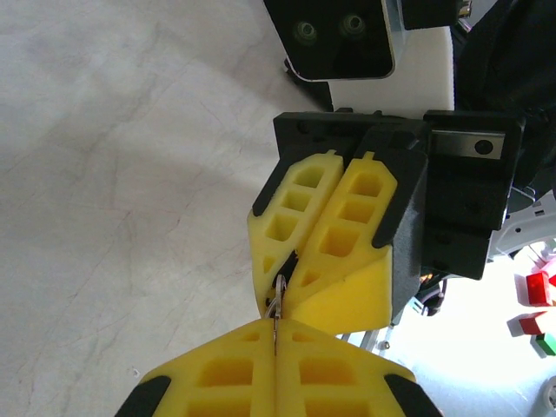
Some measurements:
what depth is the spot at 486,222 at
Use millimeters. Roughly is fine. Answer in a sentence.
The spot at 486,222 has a depth from the camera of 134 mm.
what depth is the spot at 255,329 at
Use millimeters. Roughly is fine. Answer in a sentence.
The spot at 255,329 has a depth from the camera of 83 mm.
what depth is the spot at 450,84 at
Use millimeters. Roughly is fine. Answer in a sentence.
The spot at 450,84 has a depth from the camera of 127 mm.
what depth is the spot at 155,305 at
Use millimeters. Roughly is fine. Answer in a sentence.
The spot at 155,305 has a depth from the camera of 347 mm.
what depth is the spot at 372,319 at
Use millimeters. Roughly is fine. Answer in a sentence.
The spot at 372,319 has a depth from the camera of 106 mm.
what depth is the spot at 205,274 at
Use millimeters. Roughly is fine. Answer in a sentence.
The spot at 205,274 has a depth from the camera of 385 mm.
